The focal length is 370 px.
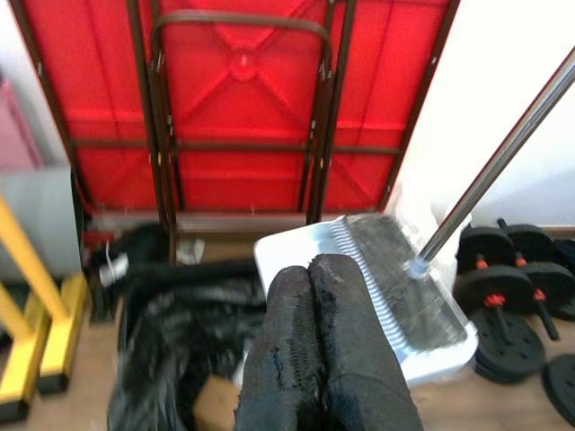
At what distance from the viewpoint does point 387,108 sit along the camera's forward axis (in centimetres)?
89.6

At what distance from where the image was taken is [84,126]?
836 mm

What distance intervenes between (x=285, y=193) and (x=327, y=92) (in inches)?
12.78

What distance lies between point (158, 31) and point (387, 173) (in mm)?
667

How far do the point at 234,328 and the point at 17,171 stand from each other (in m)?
0.631

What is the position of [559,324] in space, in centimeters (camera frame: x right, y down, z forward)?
(83.2, 34.1, 113.8)

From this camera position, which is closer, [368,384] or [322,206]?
[368,384]

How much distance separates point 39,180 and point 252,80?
53.4 centimetres

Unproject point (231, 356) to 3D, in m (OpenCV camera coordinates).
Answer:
(-0.137, 0.310, 0.793)

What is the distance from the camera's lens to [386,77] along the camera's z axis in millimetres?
844

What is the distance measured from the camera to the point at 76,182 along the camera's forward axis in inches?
36.02

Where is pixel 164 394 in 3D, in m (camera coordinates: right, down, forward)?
(-0.220, 0.305, 0.614)

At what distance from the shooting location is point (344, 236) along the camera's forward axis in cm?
54.5

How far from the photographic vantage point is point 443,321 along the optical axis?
44.8cm

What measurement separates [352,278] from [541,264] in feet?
3.872

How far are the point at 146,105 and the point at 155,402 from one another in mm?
569

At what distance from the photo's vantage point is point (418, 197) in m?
1.074

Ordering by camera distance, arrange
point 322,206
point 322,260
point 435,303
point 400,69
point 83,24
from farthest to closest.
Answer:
point 322,206
point 400,69
point 83,24
point 435,303
point 322,260

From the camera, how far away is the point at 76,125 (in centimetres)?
83.4

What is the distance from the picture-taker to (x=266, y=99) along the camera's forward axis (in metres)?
0.838

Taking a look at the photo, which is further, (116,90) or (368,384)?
(116,90)

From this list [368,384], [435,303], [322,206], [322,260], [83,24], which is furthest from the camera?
[322,206]

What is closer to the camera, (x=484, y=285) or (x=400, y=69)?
(x=400, y=69)
